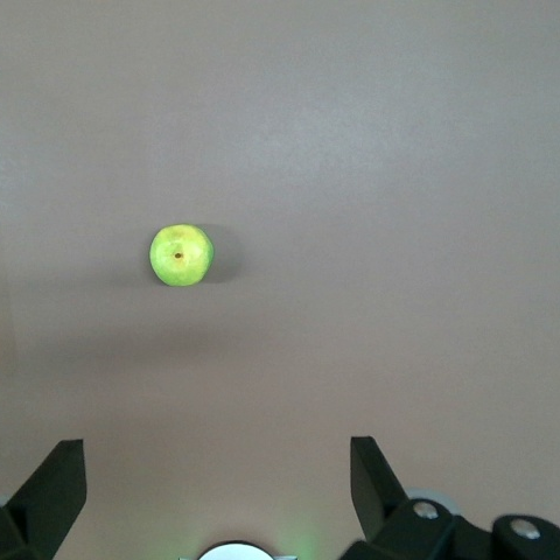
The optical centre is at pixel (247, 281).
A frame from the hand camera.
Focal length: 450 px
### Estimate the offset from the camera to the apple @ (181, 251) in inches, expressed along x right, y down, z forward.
(-3.2, -1.5, 21.7)

